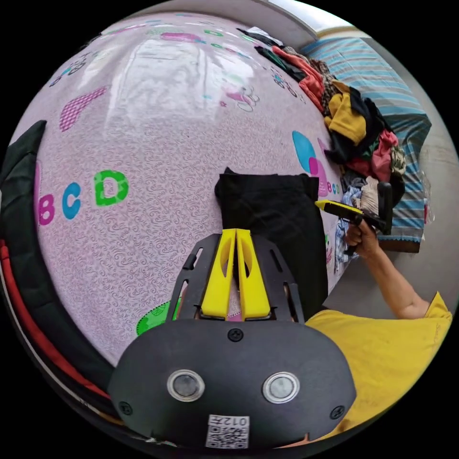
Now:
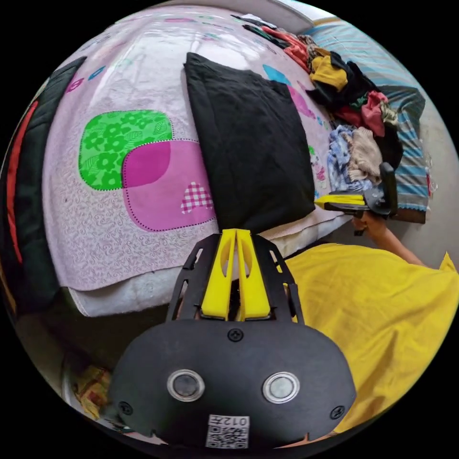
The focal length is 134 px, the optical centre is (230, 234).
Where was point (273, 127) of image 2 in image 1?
[303, 259]
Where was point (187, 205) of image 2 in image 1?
hidden
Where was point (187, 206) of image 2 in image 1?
hidden
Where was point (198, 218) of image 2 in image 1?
hidden
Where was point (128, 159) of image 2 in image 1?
hidden
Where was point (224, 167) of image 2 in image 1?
hidden
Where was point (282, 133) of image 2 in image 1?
[308, 256]
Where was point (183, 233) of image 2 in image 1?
hidden
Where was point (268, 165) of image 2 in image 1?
hidden
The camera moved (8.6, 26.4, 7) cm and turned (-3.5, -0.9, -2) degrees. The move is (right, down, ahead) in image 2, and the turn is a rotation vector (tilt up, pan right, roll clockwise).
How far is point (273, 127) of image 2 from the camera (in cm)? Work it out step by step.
Match in image 1: (303, 259)
Lens distortion: too large to triangulate
Estimated depth ≈ 21.4 cm
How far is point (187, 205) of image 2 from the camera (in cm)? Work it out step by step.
Match in image 1: hidden, so can't triangulate
Estimated depth ≈ 17.9 cm
